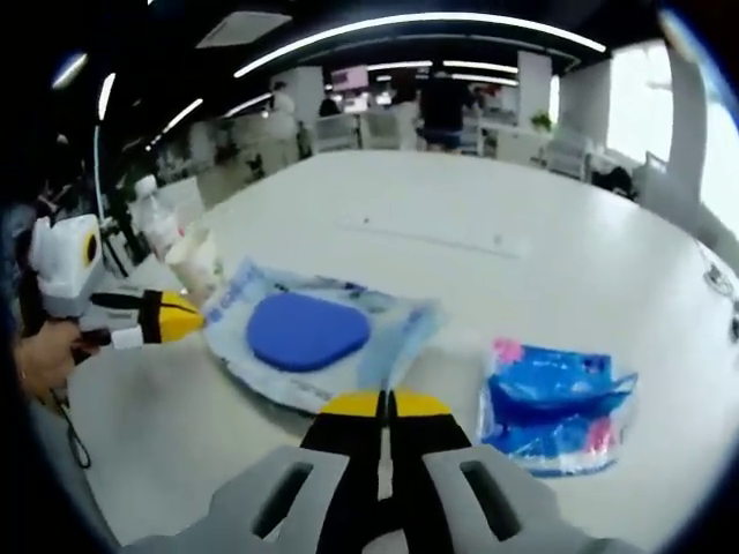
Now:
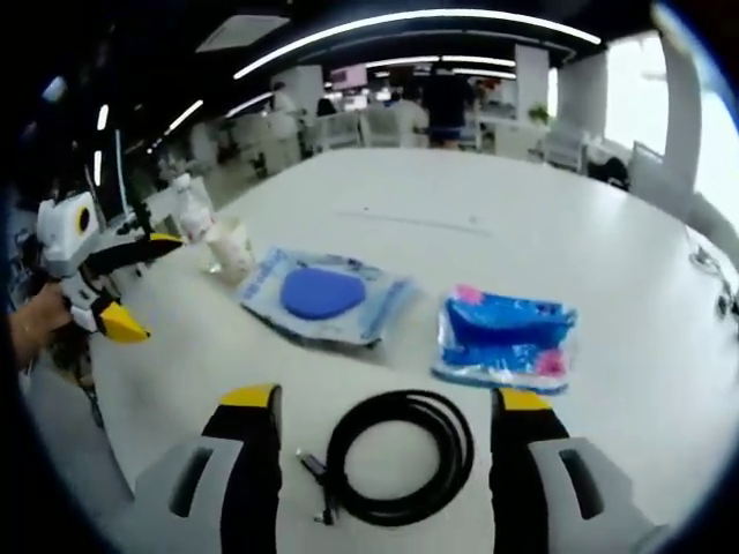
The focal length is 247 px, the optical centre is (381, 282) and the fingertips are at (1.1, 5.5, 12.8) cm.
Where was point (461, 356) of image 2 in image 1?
[500, 439]
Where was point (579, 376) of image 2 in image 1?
[629, 448]
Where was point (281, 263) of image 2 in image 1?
[254, 284]
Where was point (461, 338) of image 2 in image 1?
[501, 417]
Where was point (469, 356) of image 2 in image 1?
[510, 437]
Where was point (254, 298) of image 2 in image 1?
[213, 328]
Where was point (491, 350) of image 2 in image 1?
[535, 428]
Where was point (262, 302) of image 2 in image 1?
[222, 337]
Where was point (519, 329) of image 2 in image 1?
[572, 404]
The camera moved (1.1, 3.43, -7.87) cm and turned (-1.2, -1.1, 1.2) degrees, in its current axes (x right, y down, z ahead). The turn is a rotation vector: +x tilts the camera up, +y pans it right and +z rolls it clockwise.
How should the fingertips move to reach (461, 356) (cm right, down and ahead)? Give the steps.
Match in image 1: (500, 439)
Lens distortion: too large to triangulate
Depth by eye ≈ 20.0 cm
Right of the camera ≈ 7.0 cm
Down from the camera ≈ 6.5 cm
From the fingertips = (right, down, depth) - fingertips = (7.0, 6.5, 20.0) - (1.1, 5.5, 12.8) = (5.9, 1.0, 7.2) cm
If I closed now, would that point be between the fingertips? no
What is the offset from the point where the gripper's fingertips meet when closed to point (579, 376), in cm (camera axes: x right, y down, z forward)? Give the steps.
Match in image 1: (629, 448)
Lens distortion: too large to triangulate
Depth by eye ≈ 16.5 cm
Right of the camera ≈ 18.9 cm
Down from the camera ≈ 9.1 cm
From the fingertips = (right, down, depth) - fingertips = (18.9, 9.1, 16.5) - (1.1, 5.5, 12.8) = (17.8, 3.6, 3.7) cm
If I closed now, would that point be between the fingertips? no
